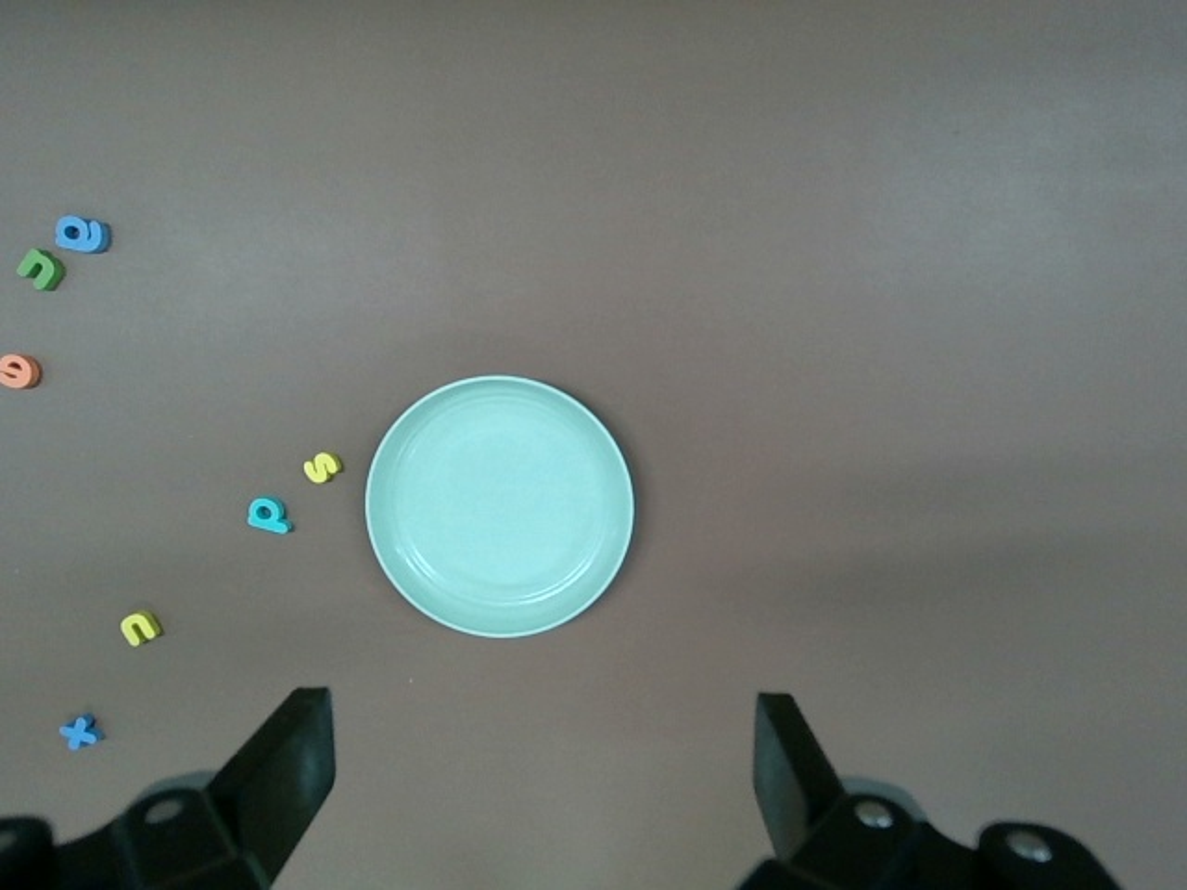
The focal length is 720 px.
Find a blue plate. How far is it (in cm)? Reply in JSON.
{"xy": [501, 501], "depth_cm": 55.2}
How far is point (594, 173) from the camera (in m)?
0.518
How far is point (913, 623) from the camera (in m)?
0.566
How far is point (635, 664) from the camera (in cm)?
57.5
